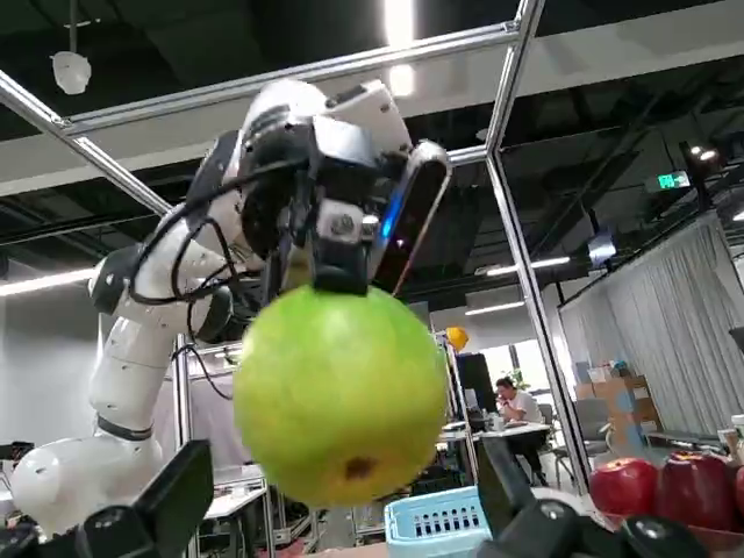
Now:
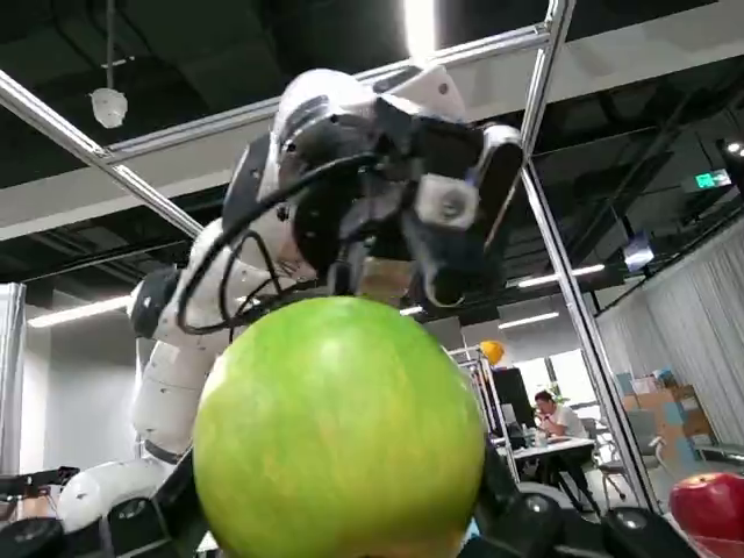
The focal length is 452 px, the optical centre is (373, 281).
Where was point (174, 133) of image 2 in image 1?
[142, 107]
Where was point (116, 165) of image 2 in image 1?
[77, 137]
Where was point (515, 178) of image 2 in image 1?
[439, 191]
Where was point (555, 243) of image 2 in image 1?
[516, 236]
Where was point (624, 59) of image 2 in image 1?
[597, 58]
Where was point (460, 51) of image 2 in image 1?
[431, 43]
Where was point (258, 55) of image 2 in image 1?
[233, 27]
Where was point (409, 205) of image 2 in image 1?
moved
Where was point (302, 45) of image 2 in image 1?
[279, 21]
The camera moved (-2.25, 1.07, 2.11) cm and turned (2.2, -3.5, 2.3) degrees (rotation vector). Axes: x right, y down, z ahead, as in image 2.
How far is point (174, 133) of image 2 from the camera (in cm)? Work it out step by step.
Match in image 1: (142, 107)
Lens distortion: small
With the camera's turn undone = (142, 107) rotated by (-2.2, 3.5, -2.3) degrees = (172, 140)
Disparity in y = 140 - 133 = 7 px, too small to triangulate
Depth ≈ 109.3 cm
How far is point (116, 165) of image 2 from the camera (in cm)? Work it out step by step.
Match in image 1: (77, 137)
Lens distortion: small
With the camera's turn undone = (77, 137) rotated by (-2.2, 3.5, -2.3) degrees = (113, 172)
Disparity in y = 172 - 165 = 7 px, too small to triangulate
Depth ≈ 115.6 cm
